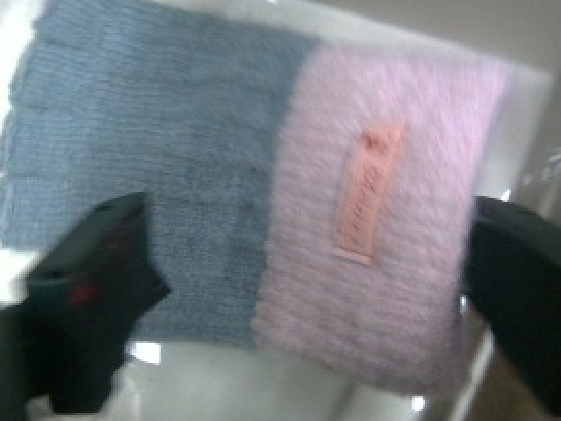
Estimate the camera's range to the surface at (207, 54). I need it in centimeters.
13.1 cm
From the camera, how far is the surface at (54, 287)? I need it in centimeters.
6.3 cm
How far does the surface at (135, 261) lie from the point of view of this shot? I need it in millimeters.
85 mm
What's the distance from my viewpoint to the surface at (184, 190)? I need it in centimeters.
12.2 cm
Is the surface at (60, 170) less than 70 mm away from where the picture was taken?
No
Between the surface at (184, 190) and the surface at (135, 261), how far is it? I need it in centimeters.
4.0 cm
